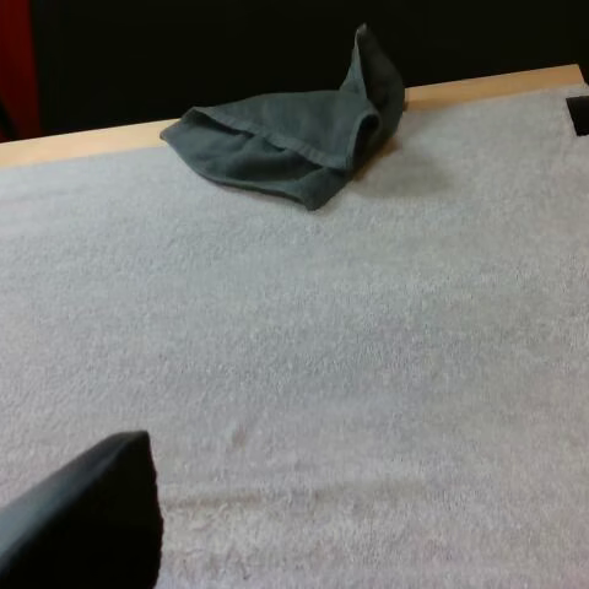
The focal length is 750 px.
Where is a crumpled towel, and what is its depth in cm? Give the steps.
Position in the image: (292, 136)
Edges: (208, 181), (403, 85)
Apparent size = sqrt((403 - 208)^2 + (181 - 85)^2) = 217 px
Actual size: about 21.6 cm
Depth = focal length * actual size / apparent size = 750 * 21.6 / 217 = 74.7 cm
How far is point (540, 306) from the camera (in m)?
0.54
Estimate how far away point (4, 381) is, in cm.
57.9
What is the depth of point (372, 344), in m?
0.53
